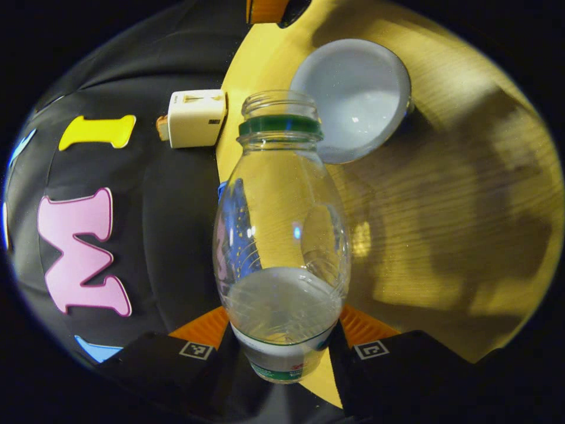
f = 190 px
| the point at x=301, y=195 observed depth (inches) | 3 |
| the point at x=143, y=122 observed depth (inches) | 15 |
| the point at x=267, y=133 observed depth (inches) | 3 |
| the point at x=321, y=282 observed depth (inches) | 3 |
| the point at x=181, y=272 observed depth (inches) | 16 |
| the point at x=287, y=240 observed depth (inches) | 3 |
